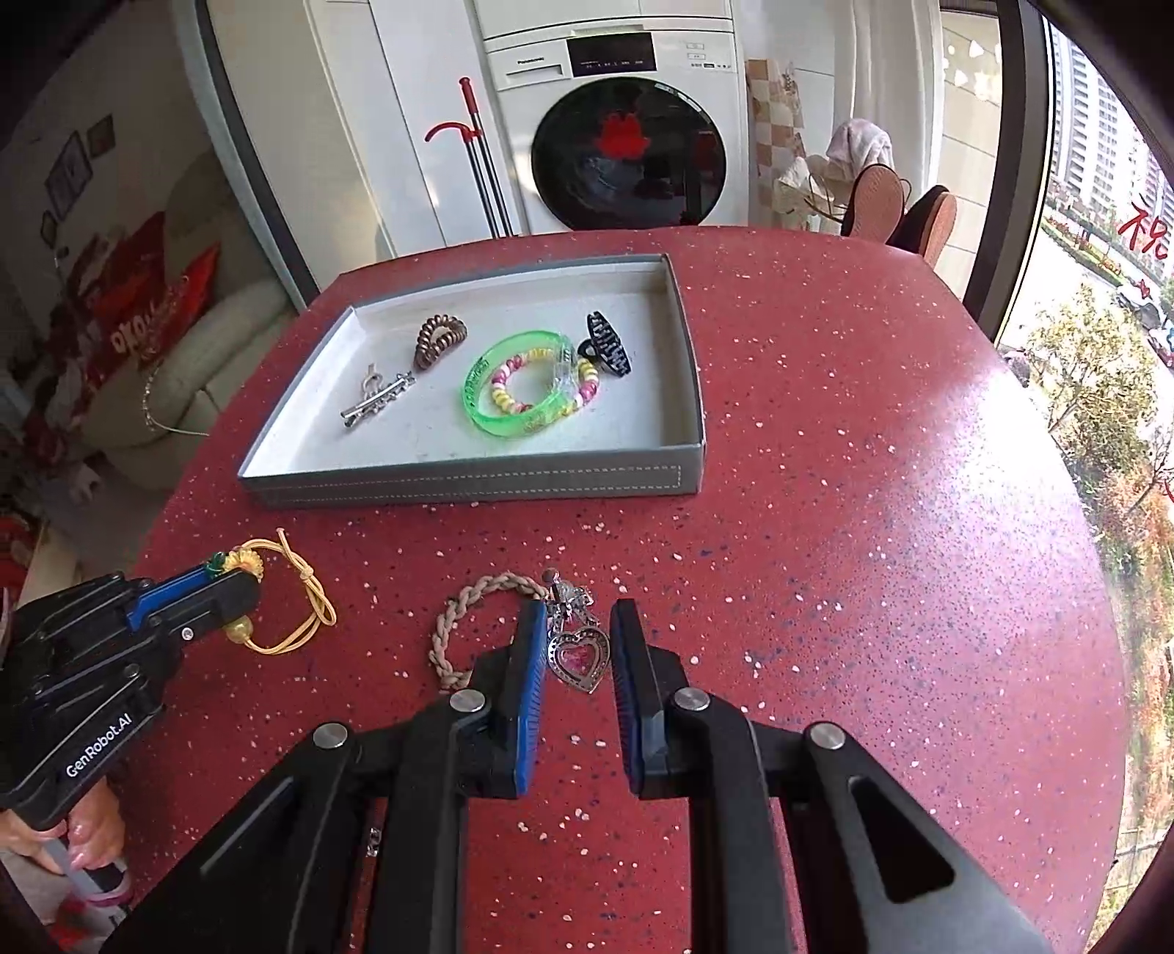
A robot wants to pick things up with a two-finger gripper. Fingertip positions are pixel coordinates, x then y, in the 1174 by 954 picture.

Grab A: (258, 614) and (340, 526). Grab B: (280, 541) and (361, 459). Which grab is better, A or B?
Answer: A

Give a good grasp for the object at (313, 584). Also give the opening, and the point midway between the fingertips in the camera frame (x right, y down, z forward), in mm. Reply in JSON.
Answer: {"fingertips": [[277, 593], [304, 534]], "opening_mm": 35, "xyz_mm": [-142, 31, 193]}

